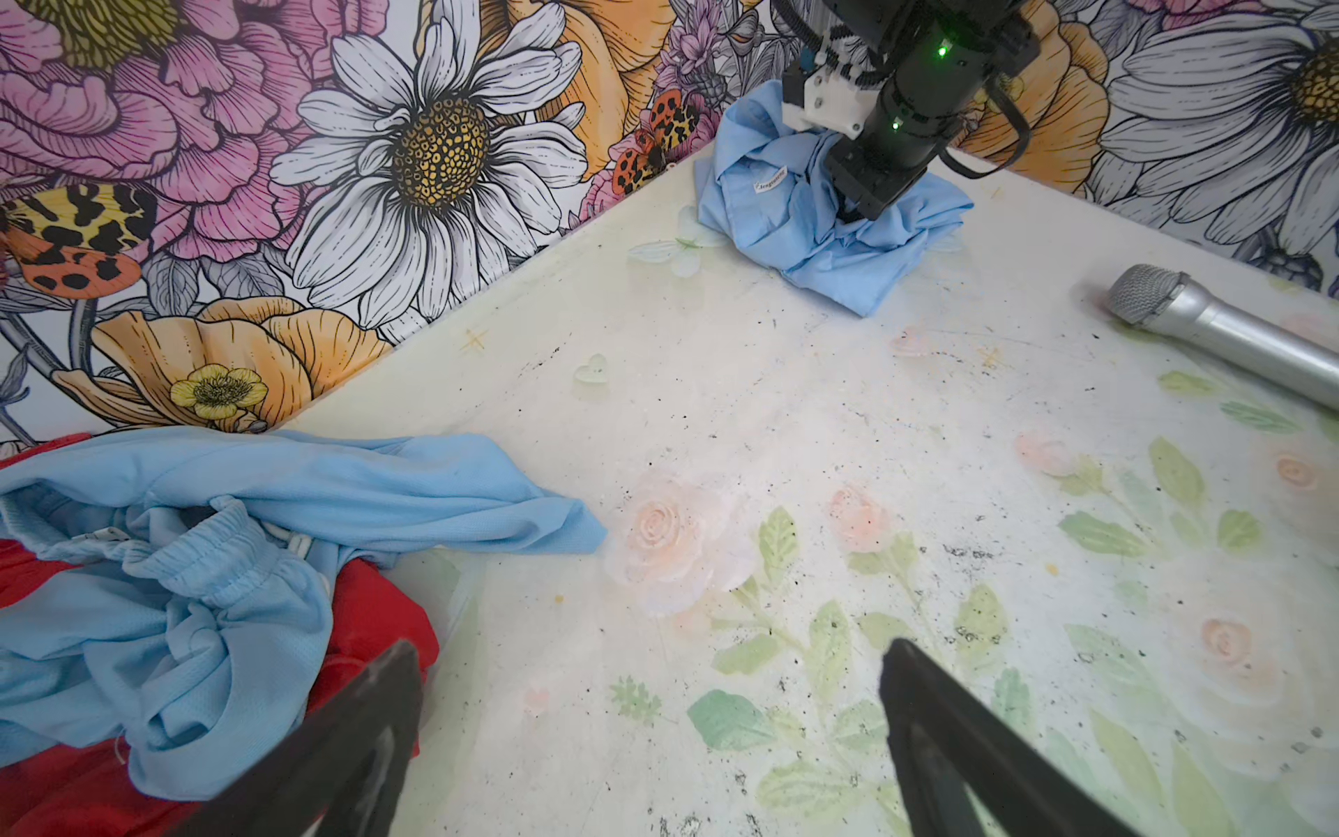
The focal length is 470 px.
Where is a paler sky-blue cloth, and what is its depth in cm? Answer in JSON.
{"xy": [769, 199], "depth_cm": 50.0}
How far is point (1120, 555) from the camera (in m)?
0.324
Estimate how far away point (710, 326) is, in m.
0.468
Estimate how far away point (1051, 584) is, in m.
0.319
